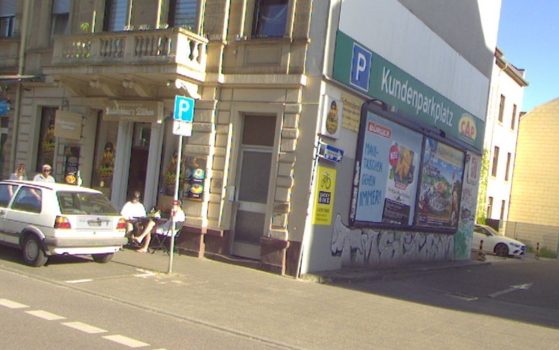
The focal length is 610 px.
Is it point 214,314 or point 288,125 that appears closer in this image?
point 214,314

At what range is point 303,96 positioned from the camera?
43.6 feet

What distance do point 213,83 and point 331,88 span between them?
283 cm

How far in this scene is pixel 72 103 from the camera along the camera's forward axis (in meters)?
17.3

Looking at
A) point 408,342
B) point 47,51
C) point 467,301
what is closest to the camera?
point 408,342

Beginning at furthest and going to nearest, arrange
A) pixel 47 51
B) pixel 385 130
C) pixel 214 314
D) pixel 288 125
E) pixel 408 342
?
pixel 47 51, pixel 385 130, pixel 288 125, pixel 214 314, pixel 408 342

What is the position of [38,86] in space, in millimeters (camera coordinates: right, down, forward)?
(-6886, -2408, 18546)

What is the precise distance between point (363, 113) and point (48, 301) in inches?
334

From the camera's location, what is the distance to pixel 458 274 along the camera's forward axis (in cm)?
1744

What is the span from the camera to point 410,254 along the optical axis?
17.6m

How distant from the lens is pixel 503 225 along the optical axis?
36690 millimetres

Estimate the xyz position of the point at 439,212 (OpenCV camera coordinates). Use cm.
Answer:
(511, 115, 1915)

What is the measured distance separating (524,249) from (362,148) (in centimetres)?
1874

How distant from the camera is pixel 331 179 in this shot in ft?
44.7

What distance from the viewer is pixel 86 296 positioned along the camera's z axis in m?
9.27

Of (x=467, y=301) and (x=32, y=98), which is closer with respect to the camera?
(x=467, y=301)

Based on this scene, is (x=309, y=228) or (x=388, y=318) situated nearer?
(x=388, y=318)

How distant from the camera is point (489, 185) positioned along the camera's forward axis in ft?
133

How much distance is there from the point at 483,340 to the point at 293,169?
5.90 meters

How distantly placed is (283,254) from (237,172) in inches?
91.6

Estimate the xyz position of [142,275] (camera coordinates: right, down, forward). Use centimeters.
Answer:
(-250, 178, 1140)

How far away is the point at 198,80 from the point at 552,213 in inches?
1422

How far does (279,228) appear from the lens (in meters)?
13.3
